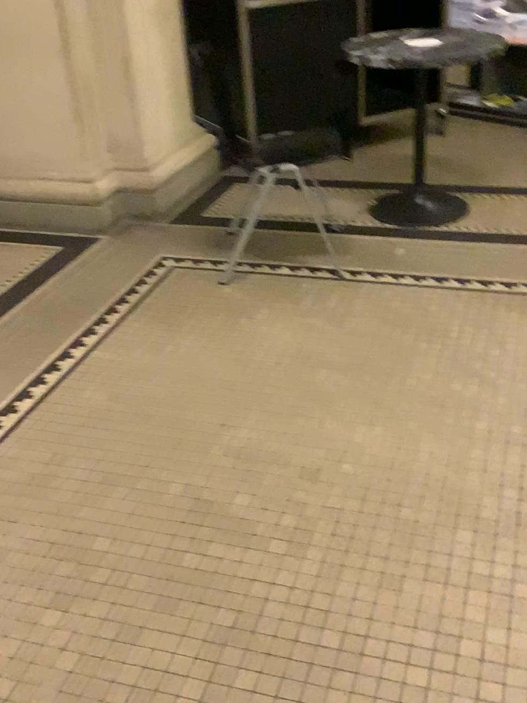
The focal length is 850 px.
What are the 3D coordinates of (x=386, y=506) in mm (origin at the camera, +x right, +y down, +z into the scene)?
(296, 373, 2066)

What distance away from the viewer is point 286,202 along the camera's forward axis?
3.92m

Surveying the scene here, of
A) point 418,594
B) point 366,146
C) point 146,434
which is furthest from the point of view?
point 366,146

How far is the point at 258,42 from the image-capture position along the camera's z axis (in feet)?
12.9

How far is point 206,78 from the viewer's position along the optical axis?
4.66 meters

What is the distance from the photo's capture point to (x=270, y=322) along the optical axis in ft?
9.61

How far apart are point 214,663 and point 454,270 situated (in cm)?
194

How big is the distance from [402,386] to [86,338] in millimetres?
1089

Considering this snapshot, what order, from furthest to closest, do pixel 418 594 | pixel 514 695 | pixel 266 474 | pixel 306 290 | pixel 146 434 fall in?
pixel 306 290 → pixel 146 434 → pixel 266 474 → pixel 418 594 → pixel 514 695

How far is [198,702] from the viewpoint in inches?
63.5

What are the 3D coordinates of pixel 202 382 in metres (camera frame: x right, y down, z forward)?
(-0.19, 0.10, 2.61)

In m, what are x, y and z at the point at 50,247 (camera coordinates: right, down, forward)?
(-0.92, -0.45, 3.67)

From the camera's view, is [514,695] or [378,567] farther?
[378,567]

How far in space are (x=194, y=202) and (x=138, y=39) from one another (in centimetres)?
79

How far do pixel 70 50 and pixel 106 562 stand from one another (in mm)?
2373

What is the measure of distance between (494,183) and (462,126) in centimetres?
99

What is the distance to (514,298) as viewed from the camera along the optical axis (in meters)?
2.96

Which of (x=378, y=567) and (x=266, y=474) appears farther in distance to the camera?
(x=266, y=474)

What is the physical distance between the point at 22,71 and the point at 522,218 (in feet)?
7.32

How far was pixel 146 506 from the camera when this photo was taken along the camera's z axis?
2.12m

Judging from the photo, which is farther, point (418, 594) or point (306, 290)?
point (306, 290)

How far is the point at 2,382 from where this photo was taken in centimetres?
266

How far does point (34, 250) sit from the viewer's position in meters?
3.65
